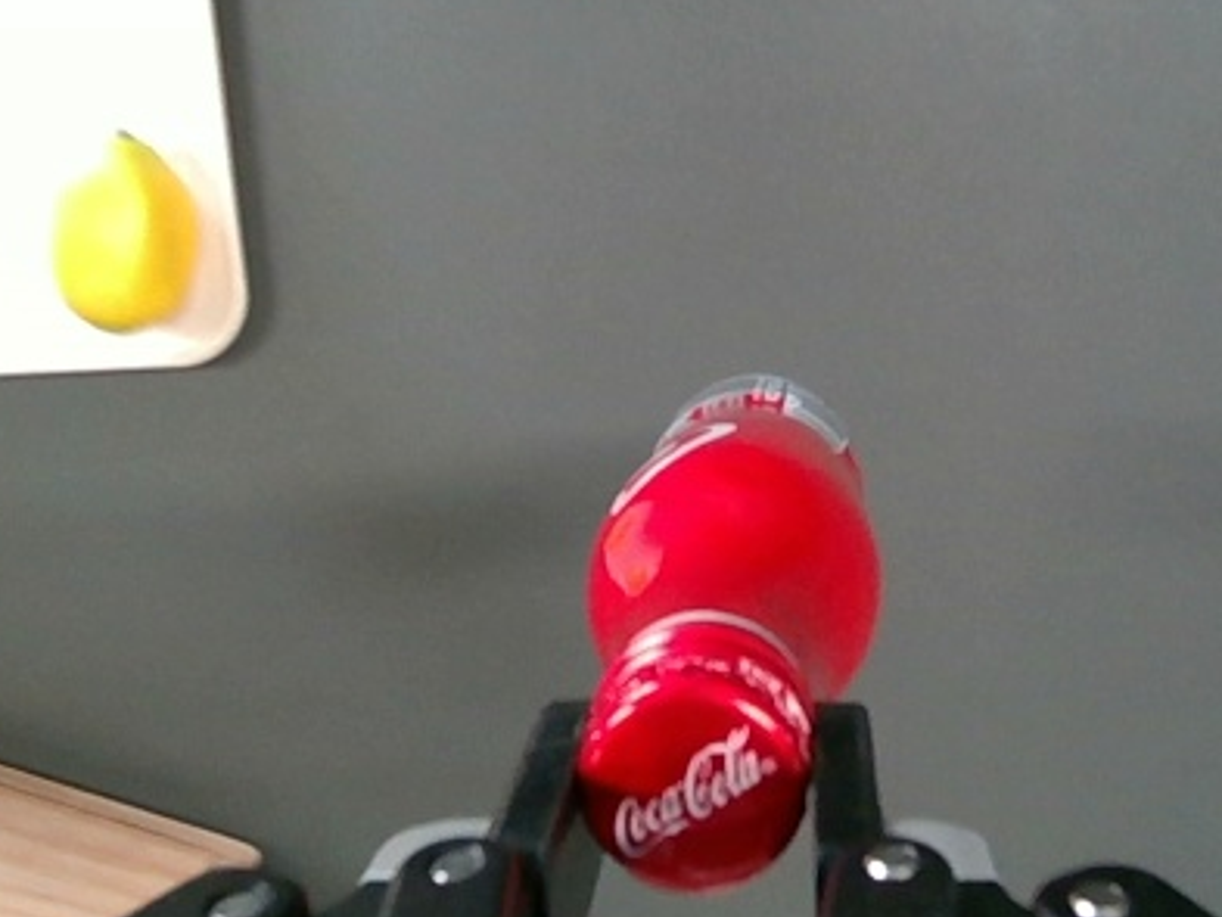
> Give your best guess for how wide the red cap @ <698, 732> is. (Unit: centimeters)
roughly 2.6 cm
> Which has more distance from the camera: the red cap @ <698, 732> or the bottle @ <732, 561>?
The farther one is the bottle.
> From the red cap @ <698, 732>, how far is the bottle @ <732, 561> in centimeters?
Around 4.8 cm, point to point.
